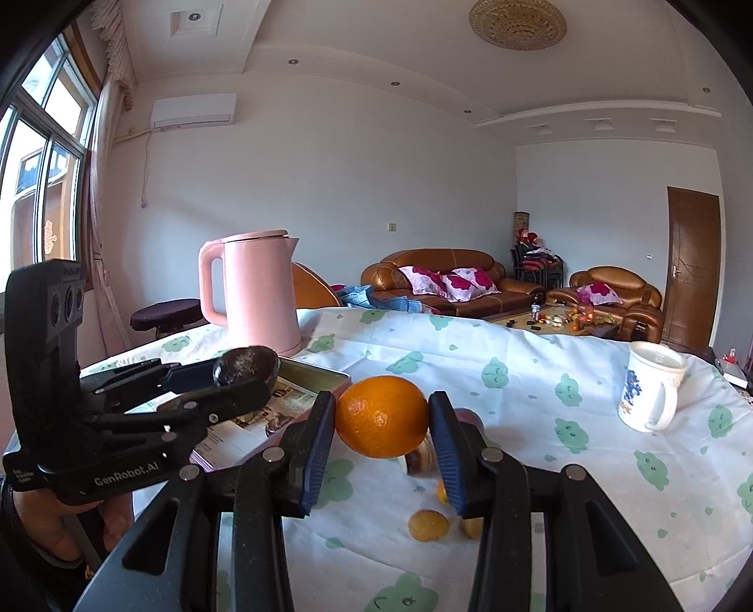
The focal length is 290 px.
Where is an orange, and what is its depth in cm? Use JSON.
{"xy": [382, 413], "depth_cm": 10.7}
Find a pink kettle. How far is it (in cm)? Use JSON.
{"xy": [260, 296], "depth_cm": 46.5}
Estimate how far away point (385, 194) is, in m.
2.915
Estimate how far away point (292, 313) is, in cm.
51.8
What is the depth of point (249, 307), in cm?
46.6
